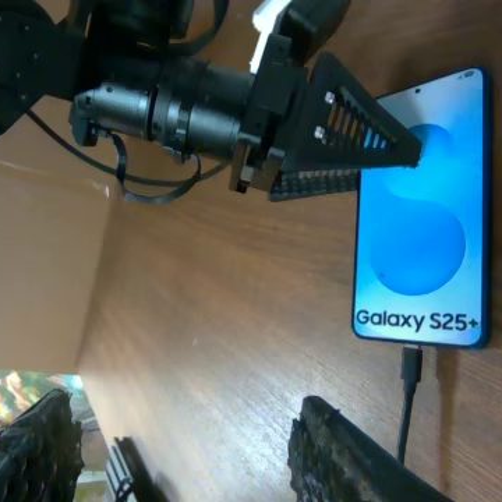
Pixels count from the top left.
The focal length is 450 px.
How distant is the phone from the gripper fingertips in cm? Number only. 23.1
